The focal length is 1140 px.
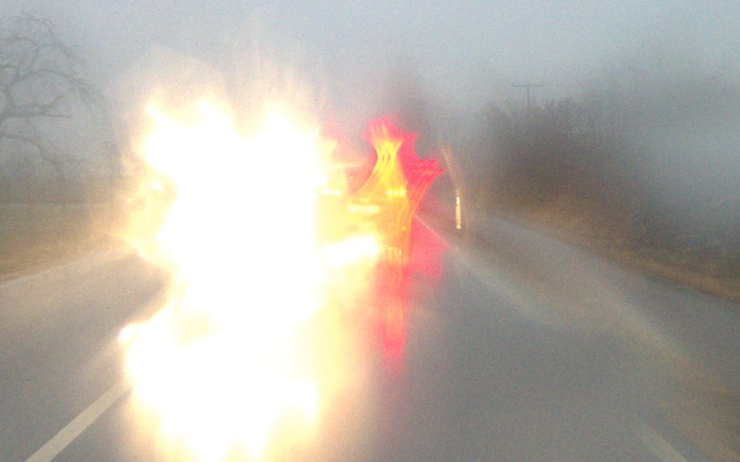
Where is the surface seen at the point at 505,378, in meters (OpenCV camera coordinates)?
(1.01, 1.04, 8.50)

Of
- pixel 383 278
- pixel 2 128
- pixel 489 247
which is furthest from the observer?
pixel 2 128

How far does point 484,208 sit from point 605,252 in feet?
24.3

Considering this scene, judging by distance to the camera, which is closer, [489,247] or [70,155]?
[489,247]

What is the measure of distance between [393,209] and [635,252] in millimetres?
7536

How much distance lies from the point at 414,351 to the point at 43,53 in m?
26.4

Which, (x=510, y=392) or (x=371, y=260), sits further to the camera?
(x=371, y=260)

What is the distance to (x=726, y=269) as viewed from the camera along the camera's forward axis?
1981 centimetres

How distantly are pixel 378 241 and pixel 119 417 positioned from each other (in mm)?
11772

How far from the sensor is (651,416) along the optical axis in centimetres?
715

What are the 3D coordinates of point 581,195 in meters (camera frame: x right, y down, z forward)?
(6.55, -1.06, 35.05)

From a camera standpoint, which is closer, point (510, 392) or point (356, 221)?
point (510, 392)

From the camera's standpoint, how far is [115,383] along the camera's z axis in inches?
307

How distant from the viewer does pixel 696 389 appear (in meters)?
8.82

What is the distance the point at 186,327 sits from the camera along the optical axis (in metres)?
10.8

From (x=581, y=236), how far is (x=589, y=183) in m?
5.29

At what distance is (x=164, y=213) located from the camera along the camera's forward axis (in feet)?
103

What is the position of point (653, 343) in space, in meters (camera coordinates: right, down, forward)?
(2.81, 1.06, 11.25)

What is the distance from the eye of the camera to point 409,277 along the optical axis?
1886cm

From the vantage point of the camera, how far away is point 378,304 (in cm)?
1886

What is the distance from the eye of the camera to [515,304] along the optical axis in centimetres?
1331

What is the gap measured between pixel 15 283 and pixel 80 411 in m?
10.5

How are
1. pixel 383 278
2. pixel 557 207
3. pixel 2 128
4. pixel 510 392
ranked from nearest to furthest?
pixel 510 392
pixel 383 278
pixel 557 207
pixel 2 128
